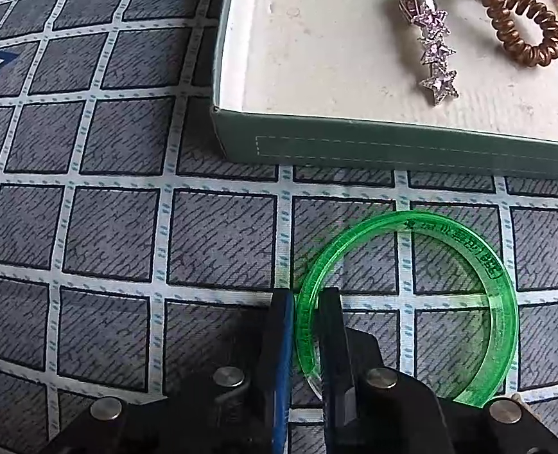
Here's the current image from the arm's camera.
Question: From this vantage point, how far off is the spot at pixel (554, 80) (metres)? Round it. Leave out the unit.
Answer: 0.15

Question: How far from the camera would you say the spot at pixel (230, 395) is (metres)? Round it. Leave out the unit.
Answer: 0.08

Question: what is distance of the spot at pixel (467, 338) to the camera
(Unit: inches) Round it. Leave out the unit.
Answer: 5

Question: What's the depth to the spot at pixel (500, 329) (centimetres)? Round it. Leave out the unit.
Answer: 13

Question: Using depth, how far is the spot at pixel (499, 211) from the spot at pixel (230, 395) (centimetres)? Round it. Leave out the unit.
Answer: 12

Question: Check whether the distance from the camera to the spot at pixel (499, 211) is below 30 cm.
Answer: Yes.

